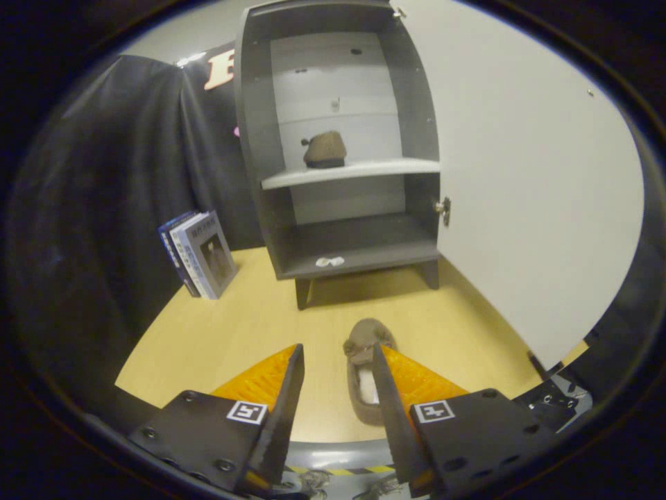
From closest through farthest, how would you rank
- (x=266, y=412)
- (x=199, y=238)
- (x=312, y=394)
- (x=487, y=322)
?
1. (x=266, y=412)
2. (x=312, y=394)
3. (x=487, y=322)
4. (x=199, y=238)

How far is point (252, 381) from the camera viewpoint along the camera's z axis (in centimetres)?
8.9

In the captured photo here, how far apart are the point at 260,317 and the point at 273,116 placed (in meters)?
0.572

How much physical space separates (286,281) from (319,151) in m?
0.419

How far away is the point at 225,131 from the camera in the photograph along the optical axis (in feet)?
2.270

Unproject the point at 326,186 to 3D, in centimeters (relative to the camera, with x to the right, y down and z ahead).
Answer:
(-2.1, -21.6, 65.1)

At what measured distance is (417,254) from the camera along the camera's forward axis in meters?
0.447

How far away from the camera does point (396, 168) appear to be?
0.351 m

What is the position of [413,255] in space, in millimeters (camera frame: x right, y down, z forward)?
(165, 11, 445)

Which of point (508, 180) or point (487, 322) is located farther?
point (487, 322)

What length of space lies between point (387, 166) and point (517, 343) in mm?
464

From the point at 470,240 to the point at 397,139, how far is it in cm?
42.8

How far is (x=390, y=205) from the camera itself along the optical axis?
0.690 metres

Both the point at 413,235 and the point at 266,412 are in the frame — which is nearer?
the point at 266,412

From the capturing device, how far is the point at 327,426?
0.754ft

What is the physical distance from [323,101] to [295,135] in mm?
138

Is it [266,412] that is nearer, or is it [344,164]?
[266,412]

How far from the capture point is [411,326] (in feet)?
1.361

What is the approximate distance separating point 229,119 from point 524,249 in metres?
0.977

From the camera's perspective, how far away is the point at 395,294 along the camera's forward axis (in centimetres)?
52.6

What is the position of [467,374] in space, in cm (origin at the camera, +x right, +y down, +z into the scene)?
(22.4, 23.7, 27.5)

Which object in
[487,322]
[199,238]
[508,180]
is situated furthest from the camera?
[199,238]

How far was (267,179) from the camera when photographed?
14.93 inches
